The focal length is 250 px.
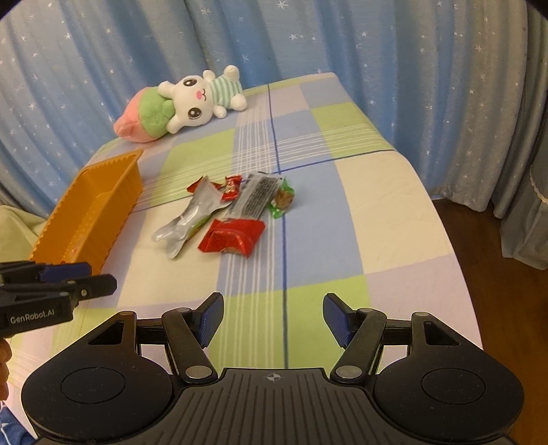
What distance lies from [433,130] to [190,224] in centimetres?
80.2

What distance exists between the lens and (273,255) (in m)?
0.263

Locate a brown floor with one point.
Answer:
(506,308)

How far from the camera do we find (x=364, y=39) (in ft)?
1.805

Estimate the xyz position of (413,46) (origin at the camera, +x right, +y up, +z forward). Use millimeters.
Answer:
(399, 544, 493)

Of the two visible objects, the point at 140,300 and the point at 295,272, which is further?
the point at 140,300

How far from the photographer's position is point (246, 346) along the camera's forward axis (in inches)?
8.29

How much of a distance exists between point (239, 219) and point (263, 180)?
67 millimetres

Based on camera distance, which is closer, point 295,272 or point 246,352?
point 246,352

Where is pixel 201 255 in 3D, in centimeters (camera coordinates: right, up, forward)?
(-8.4, -2.1, 29.0)

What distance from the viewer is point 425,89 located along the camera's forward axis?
1.878ft

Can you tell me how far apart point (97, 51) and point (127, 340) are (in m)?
0.890

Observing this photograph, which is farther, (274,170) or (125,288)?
(274,170)

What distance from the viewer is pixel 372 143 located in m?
0.329

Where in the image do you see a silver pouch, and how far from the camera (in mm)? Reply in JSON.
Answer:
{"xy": [192, 215], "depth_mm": 304}

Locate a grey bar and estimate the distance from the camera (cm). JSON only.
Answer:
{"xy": [255, 195], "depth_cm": 29.7}

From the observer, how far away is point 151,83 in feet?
2.151

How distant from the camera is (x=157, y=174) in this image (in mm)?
435

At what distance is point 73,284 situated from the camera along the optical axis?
0.498 ft

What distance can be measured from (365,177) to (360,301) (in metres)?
0.159

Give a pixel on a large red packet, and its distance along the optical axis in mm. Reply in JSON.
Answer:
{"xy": [235, 236], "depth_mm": 254}
